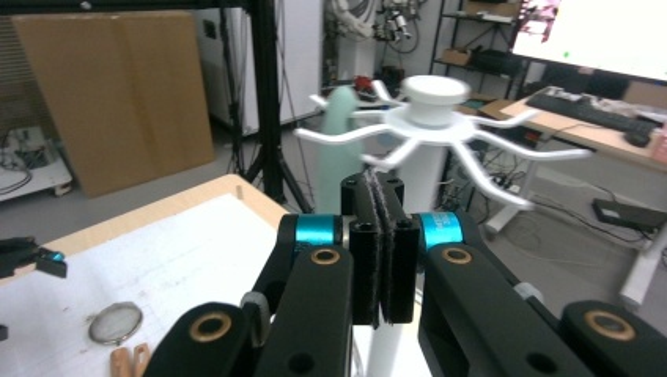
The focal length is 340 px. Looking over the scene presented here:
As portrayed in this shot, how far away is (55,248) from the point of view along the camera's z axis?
0.665 m

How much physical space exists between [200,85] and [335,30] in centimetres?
146.6

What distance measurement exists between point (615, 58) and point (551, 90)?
1.016 ft

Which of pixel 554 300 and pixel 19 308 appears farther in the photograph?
pixel 554 300

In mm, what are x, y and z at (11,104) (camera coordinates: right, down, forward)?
(-1889, -488, 1992)

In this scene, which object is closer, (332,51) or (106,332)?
(106,332)

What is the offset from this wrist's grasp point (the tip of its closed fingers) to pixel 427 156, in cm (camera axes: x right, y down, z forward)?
(3.1, -2.0, 3.5)

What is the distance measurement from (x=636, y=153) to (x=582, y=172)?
0.599 meters

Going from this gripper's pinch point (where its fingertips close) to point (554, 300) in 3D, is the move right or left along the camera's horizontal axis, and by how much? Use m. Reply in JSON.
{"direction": "right", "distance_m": 0.900}

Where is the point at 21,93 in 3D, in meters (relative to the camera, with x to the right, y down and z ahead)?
(-1.840, -0.555, 1.998)

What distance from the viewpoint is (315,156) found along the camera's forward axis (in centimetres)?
242.1

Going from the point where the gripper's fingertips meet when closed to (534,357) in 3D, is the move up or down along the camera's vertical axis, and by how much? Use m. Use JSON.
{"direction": "down", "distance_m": 0.017}

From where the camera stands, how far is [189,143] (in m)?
2.082

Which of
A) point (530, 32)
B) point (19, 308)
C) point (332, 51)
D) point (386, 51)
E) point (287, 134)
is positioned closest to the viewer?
point (19, 308)

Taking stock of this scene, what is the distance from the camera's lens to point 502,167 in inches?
89.43

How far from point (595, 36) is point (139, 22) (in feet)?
6.641

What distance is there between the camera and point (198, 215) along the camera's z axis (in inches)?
29.45

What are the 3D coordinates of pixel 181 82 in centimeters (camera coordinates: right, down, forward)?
(-85.0, -58.8, 189.8)

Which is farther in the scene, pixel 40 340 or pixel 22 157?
pixel 22 157

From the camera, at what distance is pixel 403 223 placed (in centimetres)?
7.9

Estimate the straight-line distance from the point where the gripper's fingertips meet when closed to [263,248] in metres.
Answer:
0.585

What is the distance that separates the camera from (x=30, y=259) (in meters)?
0.444

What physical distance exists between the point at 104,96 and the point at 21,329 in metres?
1.510

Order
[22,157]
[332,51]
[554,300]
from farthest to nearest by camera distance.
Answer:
[332,51] → [22,157] → [554,300]

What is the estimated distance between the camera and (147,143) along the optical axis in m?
1.912

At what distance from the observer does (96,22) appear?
5.016ft

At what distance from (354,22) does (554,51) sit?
1.613 m
